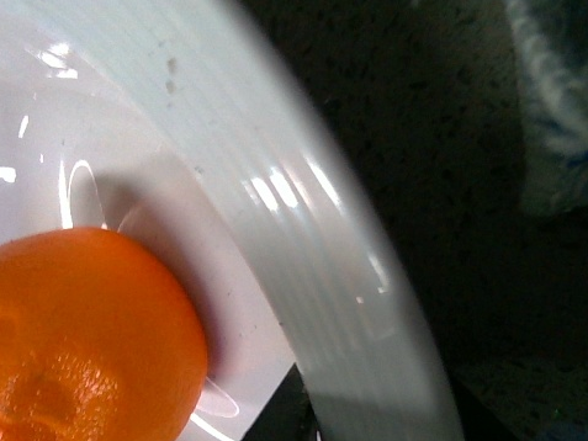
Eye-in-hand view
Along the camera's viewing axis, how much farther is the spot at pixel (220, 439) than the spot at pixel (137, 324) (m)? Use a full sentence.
Along the optical axis, the spot at pixel (220, 439) is offset behind the spot at pixel (137, 324) by 0.038 meters.

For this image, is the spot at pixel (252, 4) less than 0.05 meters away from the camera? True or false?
False.

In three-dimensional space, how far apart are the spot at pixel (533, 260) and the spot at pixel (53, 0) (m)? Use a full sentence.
From the spot at pixel (533, 260) to the spot at pixel (53, 0) it is 0.082 meters.

